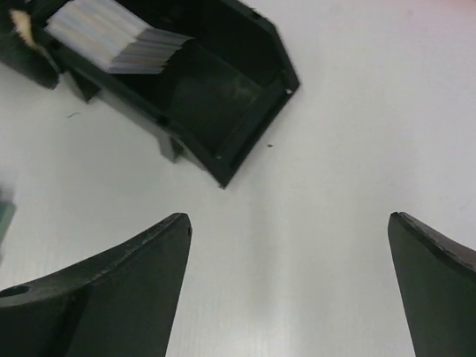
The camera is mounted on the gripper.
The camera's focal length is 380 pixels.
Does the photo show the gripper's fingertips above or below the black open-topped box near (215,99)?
below
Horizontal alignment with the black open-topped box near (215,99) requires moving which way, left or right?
left
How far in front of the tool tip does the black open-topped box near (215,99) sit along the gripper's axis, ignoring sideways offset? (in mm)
around 193 mm
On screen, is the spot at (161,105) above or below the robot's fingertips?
above
